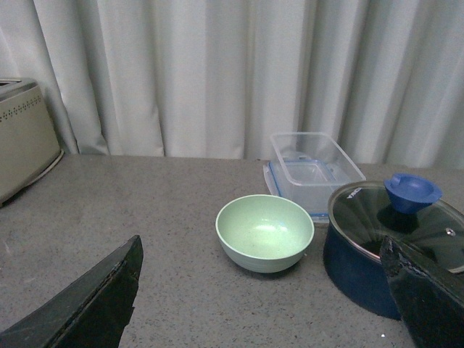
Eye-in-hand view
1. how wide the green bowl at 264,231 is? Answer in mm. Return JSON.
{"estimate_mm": 129}
